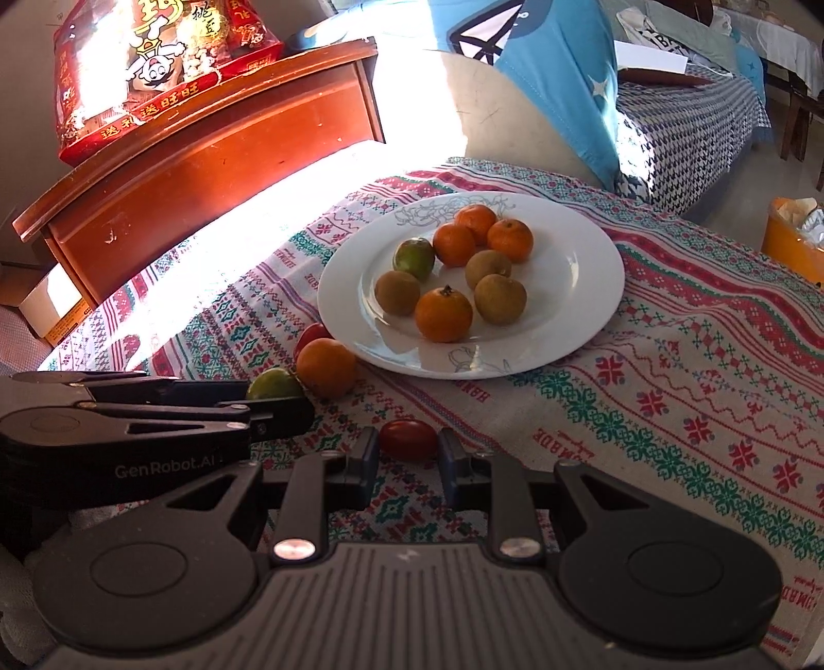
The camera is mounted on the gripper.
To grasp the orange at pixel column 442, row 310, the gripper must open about 3.1 cm.
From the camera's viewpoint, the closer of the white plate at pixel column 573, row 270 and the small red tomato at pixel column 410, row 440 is the small red tomato.
